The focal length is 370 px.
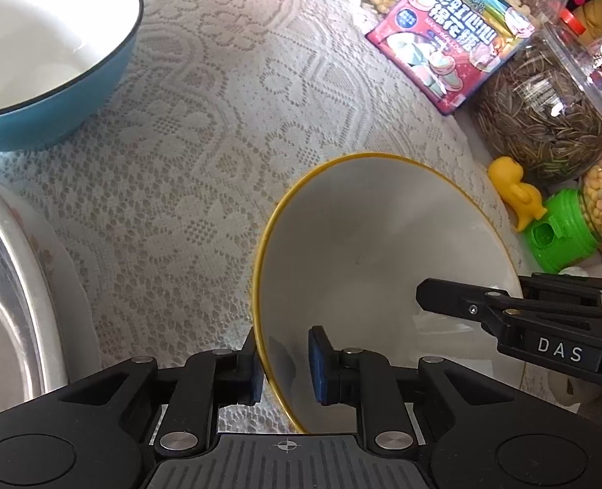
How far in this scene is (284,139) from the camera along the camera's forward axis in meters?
0.25

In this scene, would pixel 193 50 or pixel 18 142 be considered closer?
pixel 18 142

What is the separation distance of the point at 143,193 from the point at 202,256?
0.05 metres

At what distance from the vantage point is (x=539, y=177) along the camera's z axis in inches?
12.52

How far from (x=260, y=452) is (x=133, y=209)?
0.558ft

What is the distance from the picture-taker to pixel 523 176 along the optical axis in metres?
0.33

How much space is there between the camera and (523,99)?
11.08 inches

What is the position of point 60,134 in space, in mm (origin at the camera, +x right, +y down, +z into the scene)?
(-129, -60, 160)

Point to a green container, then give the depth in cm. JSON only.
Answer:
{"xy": [573, 227], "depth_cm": 28.2}

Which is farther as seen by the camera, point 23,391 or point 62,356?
point 23,391

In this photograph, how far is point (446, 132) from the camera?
317 mm

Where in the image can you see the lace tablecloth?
(212, 130)

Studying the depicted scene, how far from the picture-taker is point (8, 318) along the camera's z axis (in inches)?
4.79

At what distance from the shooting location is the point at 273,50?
0.28 meters

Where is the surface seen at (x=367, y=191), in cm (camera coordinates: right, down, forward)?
(3.2, -2.5, 17.2)

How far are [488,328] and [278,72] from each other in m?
0.24

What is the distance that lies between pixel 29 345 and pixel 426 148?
12.57 inches

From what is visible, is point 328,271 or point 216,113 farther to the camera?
point 216,113

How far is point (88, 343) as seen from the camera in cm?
12.6
